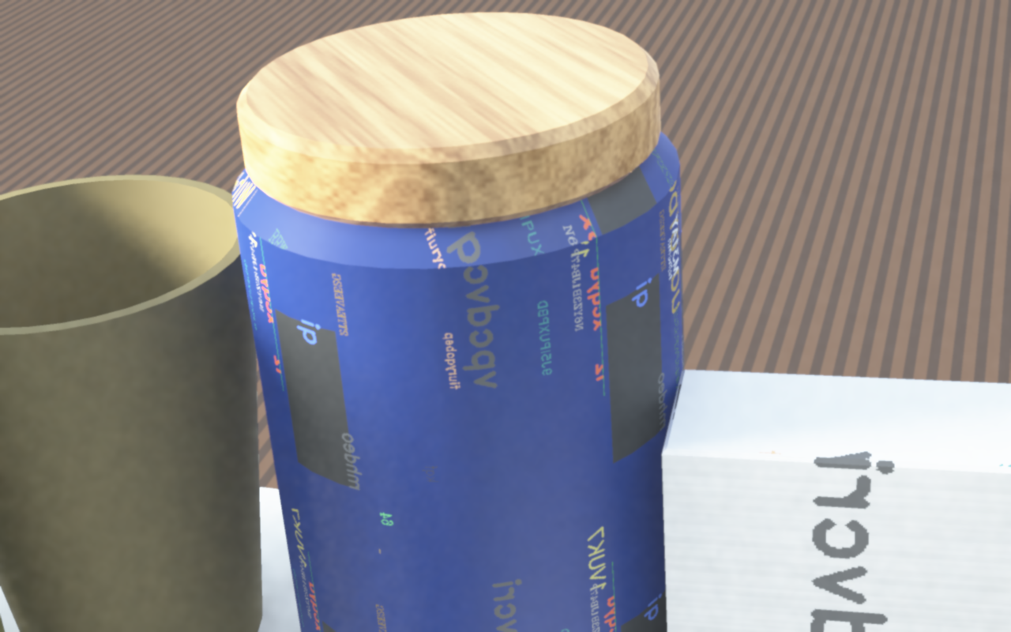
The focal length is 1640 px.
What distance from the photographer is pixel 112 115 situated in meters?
2.654

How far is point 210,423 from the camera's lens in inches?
14.10

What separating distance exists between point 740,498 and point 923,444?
1.36 inches

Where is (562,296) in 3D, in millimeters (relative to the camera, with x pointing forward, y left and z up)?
(289, -10, 3)

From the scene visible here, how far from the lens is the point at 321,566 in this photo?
1.076 feet

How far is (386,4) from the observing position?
310.4 cm

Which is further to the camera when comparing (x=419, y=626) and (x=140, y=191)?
(x=140, y=191)

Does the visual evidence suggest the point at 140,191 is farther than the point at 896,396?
Yes

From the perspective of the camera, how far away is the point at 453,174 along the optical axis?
0.910ft

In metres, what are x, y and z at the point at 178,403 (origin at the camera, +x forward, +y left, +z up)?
(0.348, 0.069, -0.019)

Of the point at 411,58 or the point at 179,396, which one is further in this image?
the point at 179,396

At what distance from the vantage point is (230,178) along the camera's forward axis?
2.378 m

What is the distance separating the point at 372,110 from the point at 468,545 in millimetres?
83

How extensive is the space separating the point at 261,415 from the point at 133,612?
4.618 ft

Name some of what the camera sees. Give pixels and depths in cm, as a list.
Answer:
- jar [466, 321]: 28.6 cm

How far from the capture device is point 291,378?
30.8 centimetres

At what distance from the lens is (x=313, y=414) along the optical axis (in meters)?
0.308
